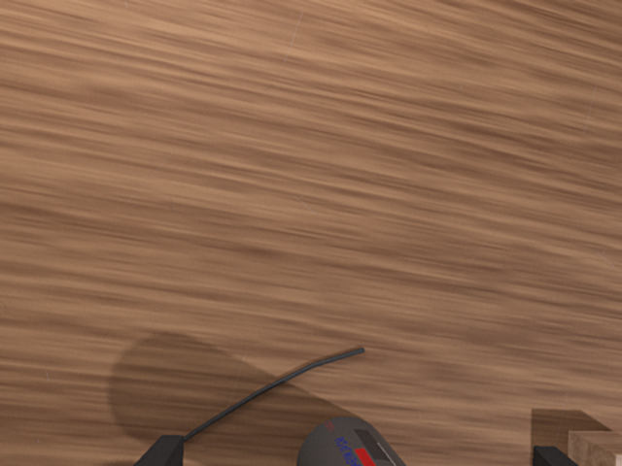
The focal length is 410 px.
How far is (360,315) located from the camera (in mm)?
300

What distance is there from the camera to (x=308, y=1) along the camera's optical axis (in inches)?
12.19

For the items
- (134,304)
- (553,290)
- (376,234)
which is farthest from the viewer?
(553,290)

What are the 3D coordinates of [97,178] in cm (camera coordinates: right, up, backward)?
(-14.2, 3.7, -27.5)

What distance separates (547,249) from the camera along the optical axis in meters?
0.33

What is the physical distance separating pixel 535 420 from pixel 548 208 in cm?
16.7

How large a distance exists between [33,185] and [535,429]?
400 mm

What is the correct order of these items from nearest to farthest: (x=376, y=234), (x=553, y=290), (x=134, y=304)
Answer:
(x=134, y=304)
(x=376, y=234)
(x=553, y=290)

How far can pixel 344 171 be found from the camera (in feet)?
1.00

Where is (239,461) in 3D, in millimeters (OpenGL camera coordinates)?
(-48, -154, -278)

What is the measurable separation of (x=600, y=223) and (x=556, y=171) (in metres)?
0.06

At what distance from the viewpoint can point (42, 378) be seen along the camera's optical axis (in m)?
0.26

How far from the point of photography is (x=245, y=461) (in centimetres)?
27.9

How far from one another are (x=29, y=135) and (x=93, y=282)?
0.10 metres

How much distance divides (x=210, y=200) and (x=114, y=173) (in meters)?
0.07

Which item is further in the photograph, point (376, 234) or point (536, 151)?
point (536, 151)

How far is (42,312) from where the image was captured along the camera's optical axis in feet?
0.86

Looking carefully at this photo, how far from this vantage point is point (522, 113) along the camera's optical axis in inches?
13.19

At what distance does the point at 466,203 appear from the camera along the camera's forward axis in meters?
0.32

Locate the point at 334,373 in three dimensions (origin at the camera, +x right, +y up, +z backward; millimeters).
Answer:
(17, -100, -294)

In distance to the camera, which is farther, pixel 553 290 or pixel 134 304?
pixel 553 290

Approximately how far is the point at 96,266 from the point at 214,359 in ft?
0.33
